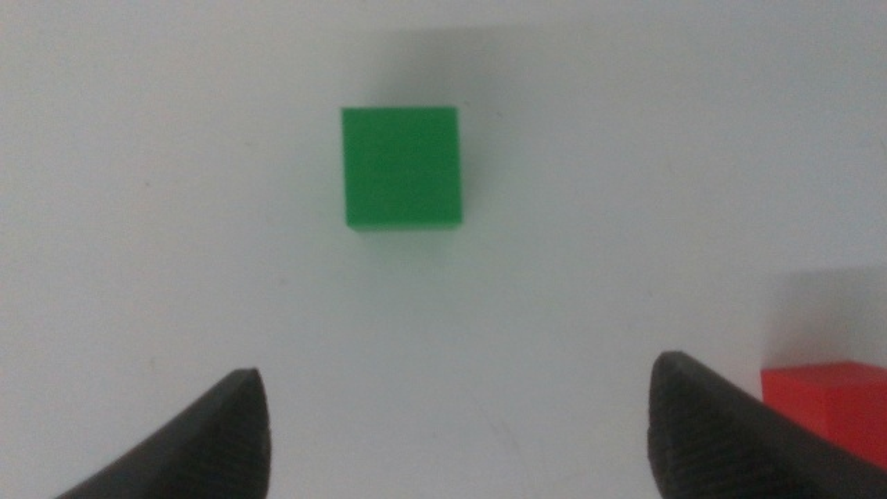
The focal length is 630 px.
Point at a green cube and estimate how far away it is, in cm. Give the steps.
Location: (402, 139)
Opposite edges: (400, 109), (403, 228)
Size in the image = sqrt((403 - 400)^2 + (228 - 109)^2) = 119 px
True size: about 5.0 cm
Depth = focal length * true size / size in the image = 630 * 5.0 / 119 = 26.5 cm
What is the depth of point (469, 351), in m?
0.310
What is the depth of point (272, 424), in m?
0.305
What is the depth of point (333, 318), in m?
0.309
